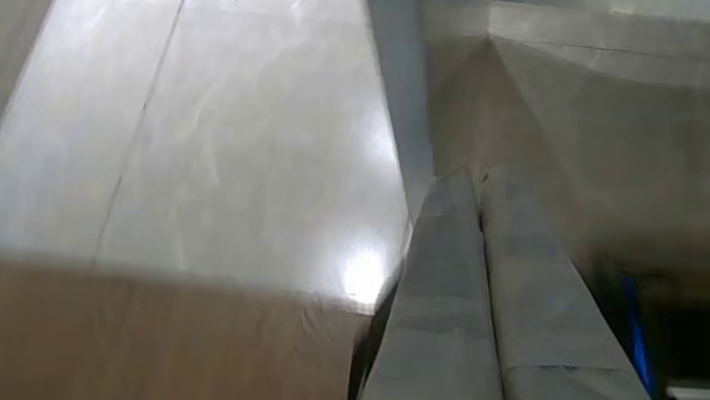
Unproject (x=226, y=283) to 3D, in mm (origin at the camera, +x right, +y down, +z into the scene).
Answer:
(-257, 171, 1394)

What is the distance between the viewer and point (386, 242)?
136.1cm

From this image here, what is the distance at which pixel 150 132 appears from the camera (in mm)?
1558

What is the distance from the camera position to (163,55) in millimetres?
1629

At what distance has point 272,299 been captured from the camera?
128.4 cm

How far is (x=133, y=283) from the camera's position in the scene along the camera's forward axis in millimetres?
1337

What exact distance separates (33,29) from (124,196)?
50.7cm

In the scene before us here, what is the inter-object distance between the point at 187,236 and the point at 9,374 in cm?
41.4

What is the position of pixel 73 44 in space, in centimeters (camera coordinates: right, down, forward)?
(-66.4, -36.7, 167.7)

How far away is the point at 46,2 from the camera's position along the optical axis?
1713 mm

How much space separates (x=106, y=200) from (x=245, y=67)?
423 millimetres

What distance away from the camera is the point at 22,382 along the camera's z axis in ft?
4.266

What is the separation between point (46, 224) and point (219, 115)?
43.6 centimetres

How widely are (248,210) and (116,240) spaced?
28.8 cm

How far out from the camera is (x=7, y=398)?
1.294 m

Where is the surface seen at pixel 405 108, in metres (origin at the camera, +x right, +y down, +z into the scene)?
(0.050, -0.089, 0.665)

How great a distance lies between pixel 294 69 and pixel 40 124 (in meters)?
0.593

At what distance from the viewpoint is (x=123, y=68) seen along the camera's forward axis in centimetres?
163.1
